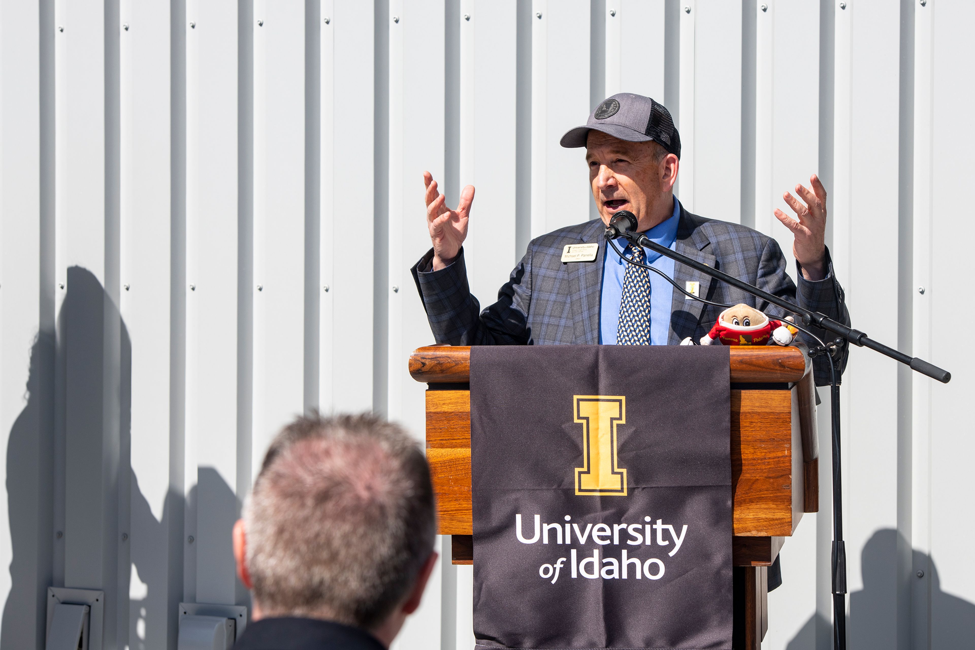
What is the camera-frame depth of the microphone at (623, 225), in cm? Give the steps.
Edges: (607, 226), (637, 226)
Real size across the view ≈ 5.3 cm
Apparent size = 637 − 607 = 30 px
Focal length ≈ 3120 px
Depth = focal length × real size / apparent size = 3120 × 5.3 / 30 = 551.2 cm
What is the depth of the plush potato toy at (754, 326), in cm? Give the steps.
Edges: (702, 337), (795, 337)
Real size across the view ≈ 15.5 cm
Apparent size = 795 − 702 = 93 px
Depth = focal length × real size / apparent size = 3120 × 15.5 / 93 = 520.0 cm
